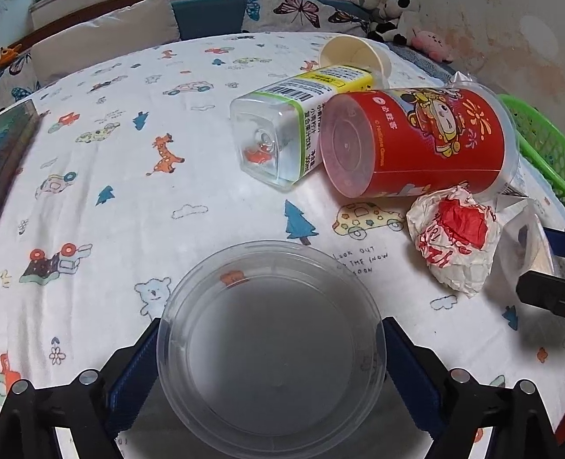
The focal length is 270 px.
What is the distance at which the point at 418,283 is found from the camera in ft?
0.46

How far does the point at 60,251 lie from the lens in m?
0.13

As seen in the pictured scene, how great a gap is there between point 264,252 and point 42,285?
137 millimetres

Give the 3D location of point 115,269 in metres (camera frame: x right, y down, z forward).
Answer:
(-0.091, 0.021, 0.128)

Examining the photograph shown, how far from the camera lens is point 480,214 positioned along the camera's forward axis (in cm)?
11.2

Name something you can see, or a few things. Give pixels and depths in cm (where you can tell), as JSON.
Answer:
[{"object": "red cup", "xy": [415, 146], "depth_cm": 11.2}, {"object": "green basket", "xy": [549, 157]}, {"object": "patterned tablecloth", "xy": [117, 192], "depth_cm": 16.2}, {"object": "bottle", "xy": [300, 119], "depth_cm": 13.6}, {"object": "clear plastic lid", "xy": [271, 350]}]

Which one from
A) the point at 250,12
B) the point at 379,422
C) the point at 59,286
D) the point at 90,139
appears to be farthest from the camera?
the point at 250,12

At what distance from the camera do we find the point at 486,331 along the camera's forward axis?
0.402ft

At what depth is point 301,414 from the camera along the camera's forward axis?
96 millimetres

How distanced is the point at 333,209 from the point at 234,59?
0.935 feet

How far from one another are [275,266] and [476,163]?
0.13 m

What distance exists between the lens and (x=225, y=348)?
0.365 ft

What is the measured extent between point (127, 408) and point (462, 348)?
15.9cm

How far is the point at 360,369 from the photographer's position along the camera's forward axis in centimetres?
10.9

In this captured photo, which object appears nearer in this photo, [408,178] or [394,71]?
[408,178]

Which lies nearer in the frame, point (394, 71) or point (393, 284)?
point (393, 284)

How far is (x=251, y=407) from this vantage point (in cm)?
9.7

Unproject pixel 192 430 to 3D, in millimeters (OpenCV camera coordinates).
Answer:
(-36, 81, 85)
